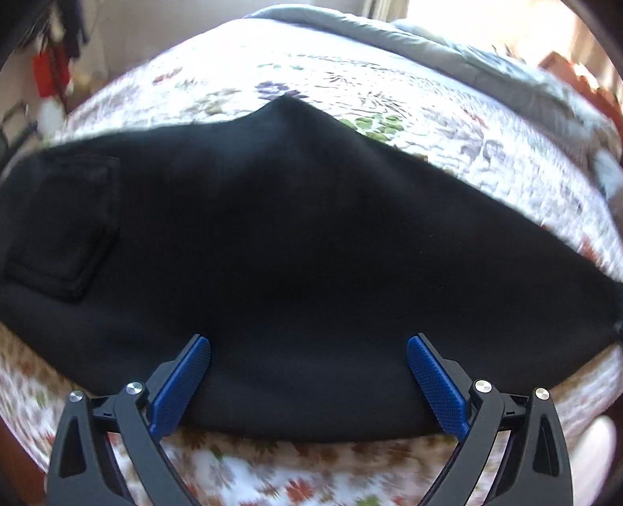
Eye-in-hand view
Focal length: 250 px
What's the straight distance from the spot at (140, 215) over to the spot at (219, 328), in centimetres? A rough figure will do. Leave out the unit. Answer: 8
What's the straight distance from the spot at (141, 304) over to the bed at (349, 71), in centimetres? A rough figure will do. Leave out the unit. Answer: 50
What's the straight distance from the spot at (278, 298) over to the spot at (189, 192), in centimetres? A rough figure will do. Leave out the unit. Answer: 8
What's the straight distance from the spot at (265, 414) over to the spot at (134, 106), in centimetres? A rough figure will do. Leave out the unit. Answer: 39
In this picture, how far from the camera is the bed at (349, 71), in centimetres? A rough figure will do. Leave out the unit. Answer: 38
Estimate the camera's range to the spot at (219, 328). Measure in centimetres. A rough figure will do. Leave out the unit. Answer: 10
